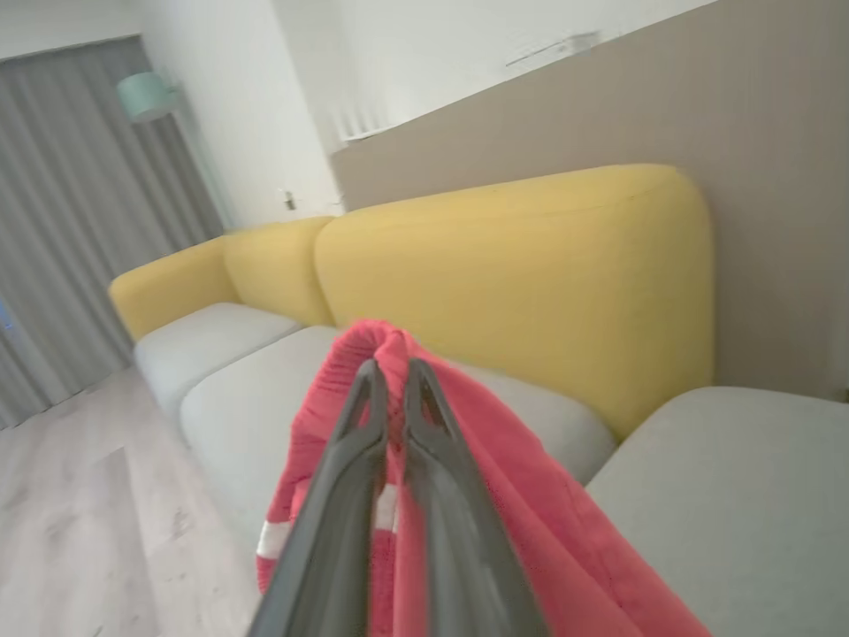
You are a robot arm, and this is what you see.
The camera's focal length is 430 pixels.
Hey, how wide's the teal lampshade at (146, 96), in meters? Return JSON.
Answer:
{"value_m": 0.31}
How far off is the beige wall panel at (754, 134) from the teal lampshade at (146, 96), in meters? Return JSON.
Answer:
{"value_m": 2.94}
